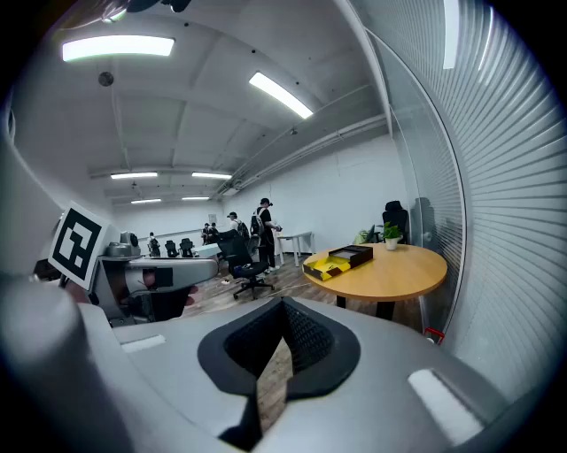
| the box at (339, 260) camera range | 86 centimetres |
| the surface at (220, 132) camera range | 292 centimetres |
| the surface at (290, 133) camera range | 297 centimetres |
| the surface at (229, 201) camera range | 712 centimetres |
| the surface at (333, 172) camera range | 306 centimetres |
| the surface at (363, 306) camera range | 131 centimetres |
